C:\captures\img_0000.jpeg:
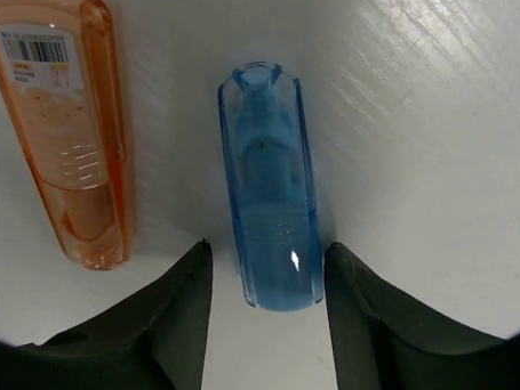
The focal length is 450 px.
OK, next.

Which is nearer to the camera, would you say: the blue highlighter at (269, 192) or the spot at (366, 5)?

spot at (366, 5)

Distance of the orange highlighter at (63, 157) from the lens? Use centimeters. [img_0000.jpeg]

11.4

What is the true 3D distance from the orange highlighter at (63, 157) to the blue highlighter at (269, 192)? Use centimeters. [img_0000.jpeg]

5.3

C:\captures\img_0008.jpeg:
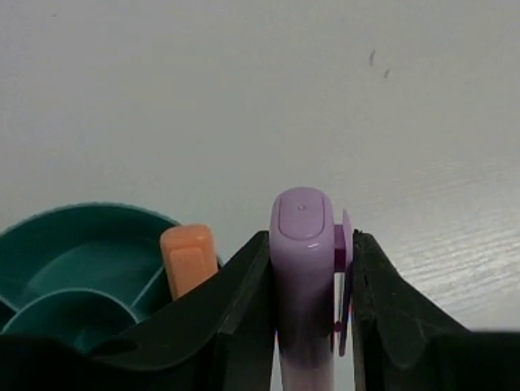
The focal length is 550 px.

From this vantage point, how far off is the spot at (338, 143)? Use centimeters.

38.5

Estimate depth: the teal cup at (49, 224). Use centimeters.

28.6

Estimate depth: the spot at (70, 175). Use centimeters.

37.9

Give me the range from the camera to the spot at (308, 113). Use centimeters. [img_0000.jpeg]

11.7

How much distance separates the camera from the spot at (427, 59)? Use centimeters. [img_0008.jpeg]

40.3

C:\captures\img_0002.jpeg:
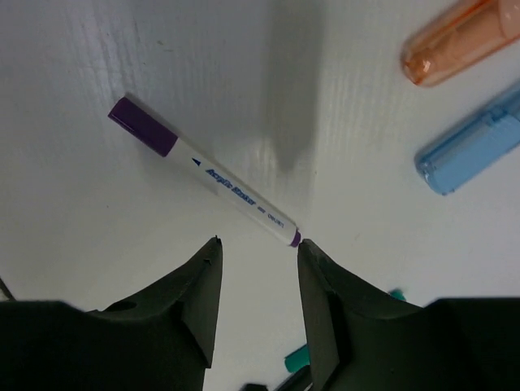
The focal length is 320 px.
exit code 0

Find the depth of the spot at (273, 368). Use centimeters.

29.3

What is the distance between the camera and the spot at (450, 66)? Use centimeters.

13.5

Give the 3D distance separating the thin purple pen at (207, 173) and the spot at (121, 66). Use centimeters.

6.1

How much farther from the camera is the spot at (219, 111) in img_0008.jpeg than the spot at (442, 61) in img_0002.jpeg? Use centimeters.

25.8

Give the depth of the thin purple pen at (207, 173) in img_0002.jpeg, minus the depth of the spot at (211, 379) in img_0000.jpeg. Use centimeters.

-3.8

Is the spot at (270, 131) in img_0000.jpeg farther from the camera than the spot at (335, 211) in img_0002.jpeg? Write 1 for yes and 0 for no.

0

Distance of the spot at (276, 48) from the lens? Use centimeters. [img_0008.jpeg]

40.5

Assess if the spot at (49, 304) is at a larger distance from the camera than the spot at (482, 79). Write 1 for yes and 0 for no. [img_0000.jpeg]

1

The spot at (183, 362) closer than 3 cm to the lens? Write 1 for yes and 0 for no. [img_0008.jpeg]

0

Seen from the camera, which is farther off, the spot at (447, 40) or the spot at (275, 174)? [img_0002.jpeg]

spot at (275, 174)

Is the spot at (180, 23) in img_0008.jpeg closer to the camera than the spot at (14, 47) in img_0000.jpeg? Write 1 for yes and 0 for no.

0

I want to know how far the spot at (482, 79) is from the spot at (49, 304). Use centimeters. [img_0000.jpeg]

16.2

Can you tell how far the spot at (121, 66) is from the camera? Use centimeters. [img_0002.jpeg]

13.6

